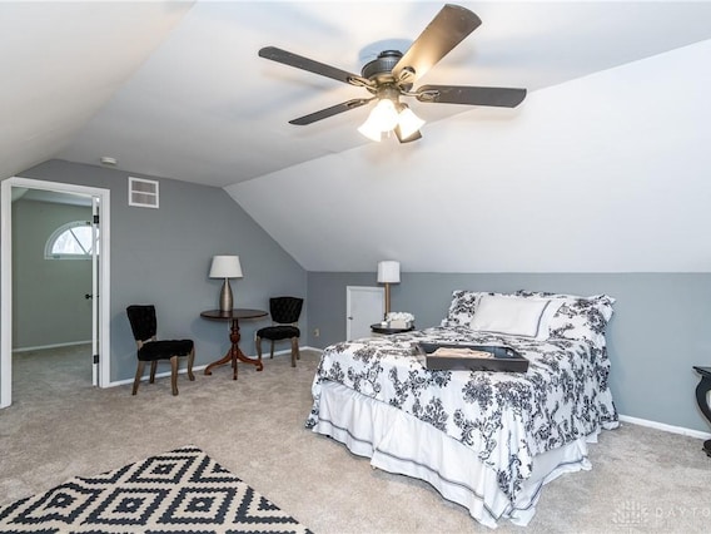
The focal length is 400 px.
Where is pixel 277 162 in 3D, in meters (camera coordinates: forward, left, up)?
(4.23, 0.83, 1.11)

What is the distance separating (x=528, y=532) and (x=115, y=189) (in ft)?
16.1

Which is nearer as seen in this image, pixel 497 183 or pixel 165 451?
pixel 165 451

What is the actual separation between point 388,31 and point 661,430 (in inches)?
142

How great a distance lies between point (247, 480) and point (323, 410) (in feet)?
2.68

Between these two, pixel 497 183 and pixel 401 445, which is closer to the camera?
pixel 401 445

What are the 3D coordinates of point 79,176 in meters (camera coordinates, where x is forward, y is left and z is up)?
(4.27, 2.97, 0.98)

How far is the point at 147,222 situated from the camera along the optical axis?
4.75m

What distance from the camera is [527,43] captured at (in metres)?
2.07

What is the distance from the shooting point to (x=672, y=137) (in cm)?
252

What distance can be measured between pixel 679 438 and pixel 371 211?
3310mm

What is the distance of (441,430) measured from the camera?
2.34 m

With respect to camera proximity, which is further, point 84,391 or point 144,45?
point 84,391

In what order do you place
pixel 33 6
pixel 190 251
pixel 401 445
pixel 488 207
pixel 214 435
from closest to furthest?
pixel 33 6, pixel 401 445, pixel 214 435, pixel 488 207, pixel 190 251

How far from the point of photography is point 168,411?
142 inches

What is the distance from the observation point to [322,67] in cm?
174

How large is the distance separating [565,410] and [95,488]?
292 centimetres

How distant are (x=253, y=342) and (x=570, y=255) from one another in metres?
4.20

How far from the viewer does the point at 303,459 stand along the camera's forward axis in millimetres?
2722

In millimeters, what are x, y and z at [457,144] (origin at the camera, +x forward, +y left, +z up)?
(3252, -824, 988)

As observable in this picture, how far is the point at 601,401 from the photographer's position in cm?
326

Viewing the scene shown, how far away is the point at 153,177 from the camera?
4777 mm

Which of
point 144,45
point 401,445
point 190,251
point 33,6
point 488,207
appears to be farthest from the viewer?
point 190,251
